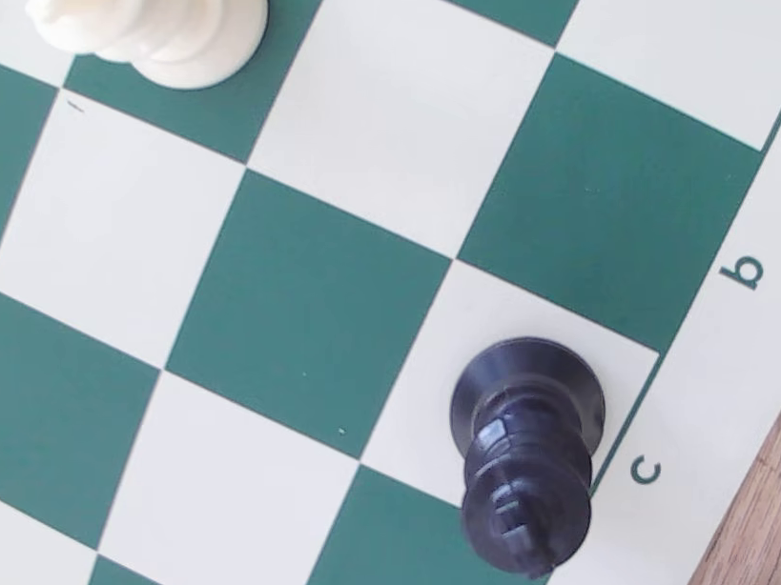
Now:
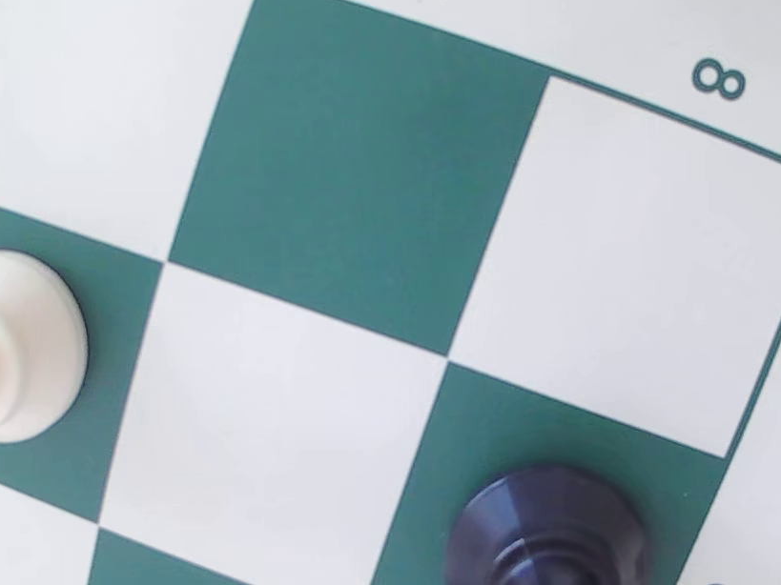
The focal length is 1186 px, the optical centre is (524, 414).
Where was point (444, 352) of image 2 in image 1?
[553, 43]
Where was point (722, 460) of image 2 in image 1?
[758, 153]
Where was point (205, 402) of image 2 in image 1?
[358, 70]
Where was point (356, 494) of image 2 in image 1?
[470, 152]
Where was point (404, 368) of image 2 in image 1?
[521, 55]
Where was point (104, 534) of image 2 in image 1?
[250, 177]
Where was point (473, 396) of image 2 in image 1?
[572, 82]
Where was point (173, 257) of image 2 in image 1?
out of view
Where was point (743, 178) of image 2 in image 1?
out of view
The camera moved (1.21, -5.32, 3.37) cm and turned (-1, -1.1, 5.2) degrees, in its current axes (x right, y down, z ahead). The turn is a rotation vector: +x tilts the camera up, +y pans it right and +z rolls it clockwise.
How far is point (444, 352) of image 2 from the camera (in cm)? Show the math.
Same point in image 1: (553, 43)
Lens distortion: too large to triangulate
Depth ~ 14.0 cm
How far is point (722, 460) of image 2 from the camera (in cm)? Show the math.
Same point in image 1: (758, 153)
Lens distortion: too large to triangulate
Depth ~ 14.4 cm
